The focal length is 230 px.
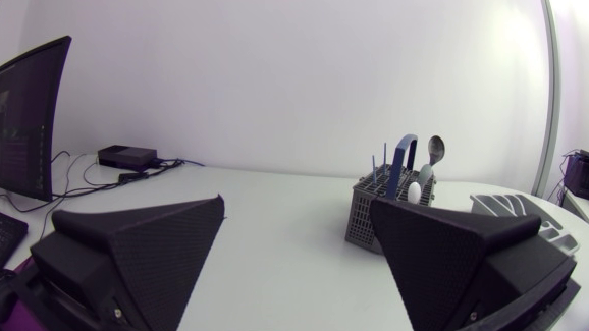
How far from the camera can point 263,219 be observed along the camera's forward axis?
20.12 inches

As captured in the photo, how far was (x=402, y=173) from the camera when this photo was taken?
1.586 ft

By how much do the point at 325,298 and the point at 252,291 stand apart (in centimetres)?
10.7

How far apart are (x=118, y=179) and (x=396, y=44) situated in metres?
1.03

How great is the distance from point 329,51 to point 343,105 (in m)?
0.19

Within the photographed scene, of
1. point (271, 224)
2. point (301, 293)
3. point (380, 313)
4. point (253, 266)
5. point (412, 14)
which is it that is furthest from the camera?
point (412, 14)

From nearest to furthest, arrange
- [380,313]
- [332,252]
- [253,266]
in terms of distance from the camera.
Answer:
1. [380,313]
2. [253,266]
3. [332,252]

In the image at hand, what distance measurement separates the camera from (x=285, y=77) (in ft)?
2.35

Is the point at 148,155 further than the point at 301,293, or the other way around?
the point at 148,155

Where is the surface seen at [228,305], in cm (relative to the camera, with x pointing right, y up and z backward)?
(-9.0, -19.6, -27.1)

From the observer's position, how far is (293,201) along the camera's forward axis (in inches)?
24.15

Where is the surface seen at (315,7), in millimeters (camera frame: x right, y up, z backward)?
(69, 520, -634)

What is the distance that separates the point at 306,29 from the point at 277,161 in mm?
466

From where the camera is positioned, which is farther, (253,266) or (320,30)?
(320,30)

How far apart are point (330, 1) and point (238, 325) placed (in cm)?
86.7

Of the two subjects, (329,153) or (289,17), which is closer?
(289,17)

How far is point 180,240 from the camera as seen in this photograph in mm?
68

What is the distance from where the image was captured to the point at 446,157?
799 millimetres

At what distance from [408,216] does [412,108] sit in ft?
2.62

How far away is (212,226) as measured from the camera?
91mm

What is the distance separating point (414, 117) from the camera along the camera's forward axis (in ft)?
2.46

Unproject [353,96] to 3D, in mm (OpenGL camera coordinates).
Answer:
(197, 230, -734)

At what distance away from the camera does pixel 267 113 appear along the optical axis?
29.83 inches
